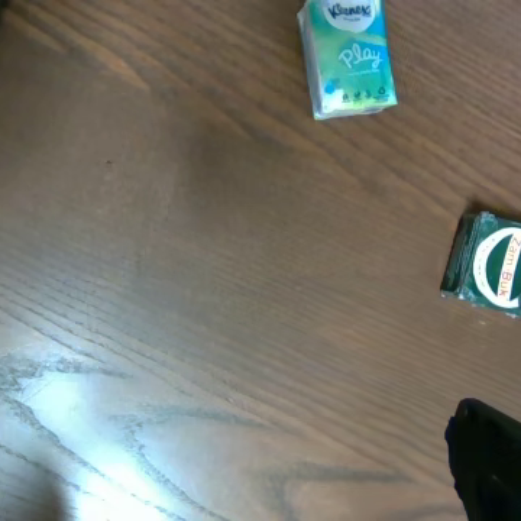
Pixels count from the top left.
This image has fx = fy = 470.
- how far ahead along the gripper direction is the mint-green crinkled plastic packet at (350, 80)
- 250 millimeters forward.
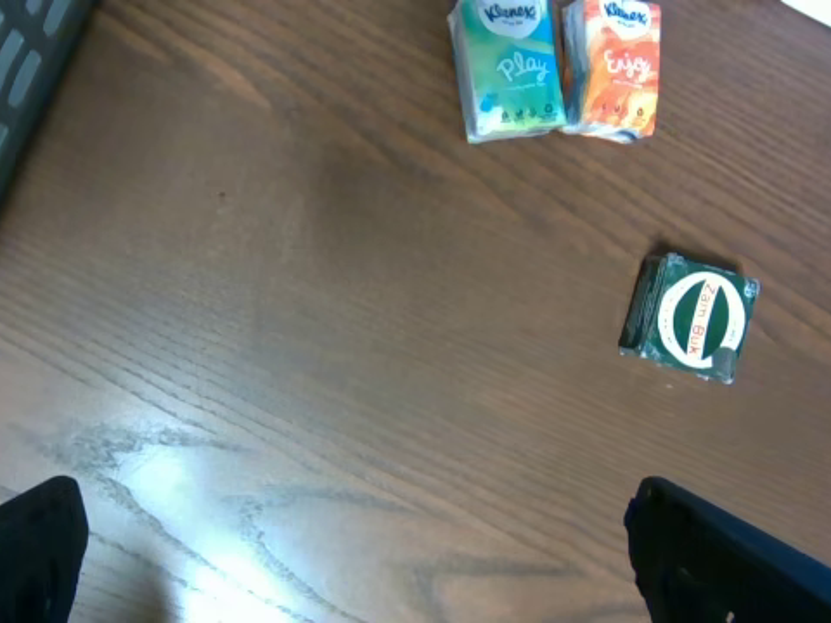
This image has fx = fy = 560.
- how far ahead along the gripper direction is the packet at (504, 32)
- 264 millimeters forward.
